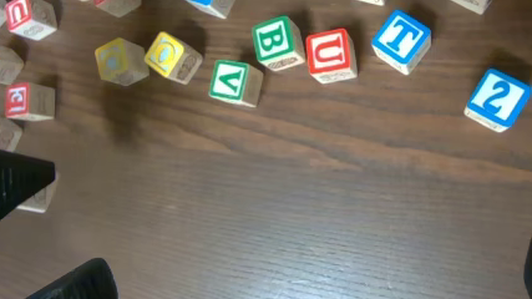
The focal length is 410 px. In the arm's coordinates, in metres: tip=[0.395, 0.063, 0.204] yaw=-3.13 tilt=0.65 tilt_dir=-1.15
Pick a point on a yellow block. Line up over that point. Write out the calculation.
Yellow block: at (165, 52)
Spot straight below the gripper: (390, 225)
Offset right in the picture ≈ -0.176 m
Offset up in the picture ≈ 0.135 m
Picture right, in the arm's axes = (cos(yaw), sin(yaw)) = (cos(-3.13), sin(-3.13)) = (-1.000, -0.012)
Picture up, in the arm's axes = (-sin(yaw), cos(yaw)) = (0.012, -1.000)
Move = offset right · picture right + offset up · picture up = -0.176 · (-1.000, -0.012) + 0.135 · (0.012, -1.000) = (0.178, -0.133) m
New position = tip + move = (0.395, 0.063) + (0.178, -0.133) = (0.573, -0.070) m
Distance to move = √(0.178² + (-0.133)²) = 0.222 m
Lined up already (within 0.02 m)? 0.222 ≥ 0.02, so no
